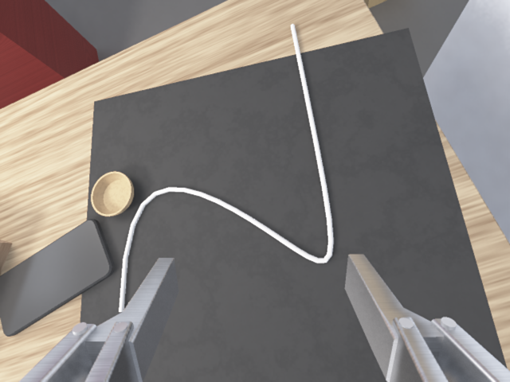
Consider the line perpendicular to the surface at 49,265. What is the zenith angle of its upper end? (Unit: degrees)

0

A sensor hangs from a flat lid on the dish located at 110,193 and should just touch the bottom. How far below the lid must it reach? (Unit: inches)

0.5

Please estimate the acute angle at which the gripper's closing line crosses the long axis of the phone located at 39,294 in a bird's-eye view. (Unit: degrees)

29

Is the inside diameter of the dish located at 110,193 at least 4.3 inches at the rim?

No

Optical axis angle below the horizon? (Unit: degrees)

72

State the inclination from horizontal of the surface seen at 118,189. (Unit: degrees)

0

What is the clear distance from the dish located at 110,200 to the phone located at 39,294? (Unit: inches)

0.5

